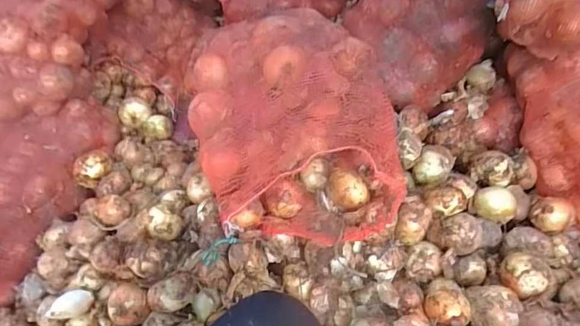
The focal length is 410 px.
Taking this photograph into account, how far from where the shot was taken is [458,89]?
3.677 ft

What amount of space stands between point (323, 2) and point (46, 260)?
102.2cm

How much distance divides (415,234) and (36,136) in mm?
995

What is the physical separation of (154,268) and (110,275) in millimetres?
125

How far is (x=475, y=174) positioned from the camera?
95.9 cm

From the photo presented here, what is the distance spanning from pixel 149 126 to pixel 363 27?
706 mm

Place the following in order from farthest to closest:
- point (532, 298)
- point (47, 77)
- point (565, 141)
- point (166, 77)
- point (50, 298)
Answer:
point (166, 77) → point (47, 77) → point (565, 141) → point (50, 298) → point (532, 298)

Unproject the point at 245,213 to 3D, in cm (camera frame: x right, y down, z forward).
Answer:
(-8.6, 9.9, 79.2)

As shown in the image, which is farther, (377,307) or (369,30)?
(369,30)

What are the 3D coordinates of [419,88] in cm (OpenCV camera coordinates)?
(34.1, -19.5, 108.3)

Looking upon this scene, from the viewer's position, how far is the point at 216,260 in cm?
80.0

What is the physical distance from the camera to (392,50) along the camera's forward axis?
3.524ft

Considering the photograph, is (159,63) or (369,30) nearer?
(369,30)

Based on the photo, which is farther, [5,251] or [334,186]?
[5,251]

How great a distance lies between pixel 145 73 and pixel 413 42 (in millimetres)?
831

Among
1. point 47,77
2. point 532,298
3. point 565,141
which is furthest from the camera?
point 47,77

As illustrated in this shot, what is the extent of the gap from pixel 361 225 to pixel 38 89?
0.925 m

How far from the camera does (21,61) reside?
1086mm

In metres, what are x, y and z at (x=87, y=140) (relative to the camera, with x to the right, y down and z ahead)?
(-0.570, -0.062, 1.160)

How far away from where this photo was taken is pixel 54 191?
3.415 ft

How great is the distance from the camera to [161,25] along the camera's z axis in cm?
144.6

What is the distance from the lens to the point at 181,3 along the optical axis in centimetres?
143.2

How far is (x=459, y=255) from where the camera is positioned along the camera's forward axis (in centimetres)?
80.5
